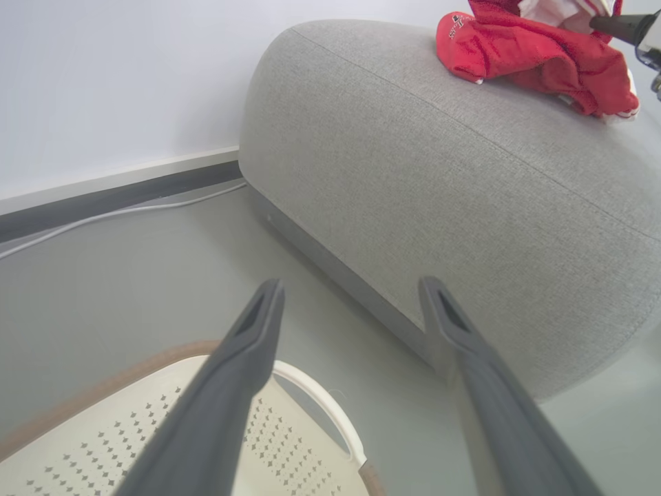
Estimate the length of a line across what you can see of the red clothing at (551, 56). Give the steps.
Actual span ≈ 21.9 cm
Endpoints: (438, 24), (629, 79)
Span in the image = √((629 − 438)² + (79 − 24)²) = 199 px
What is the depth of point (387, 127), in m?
0.355
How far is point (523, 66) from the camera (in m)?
0.337
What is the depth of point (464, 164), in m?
0.325
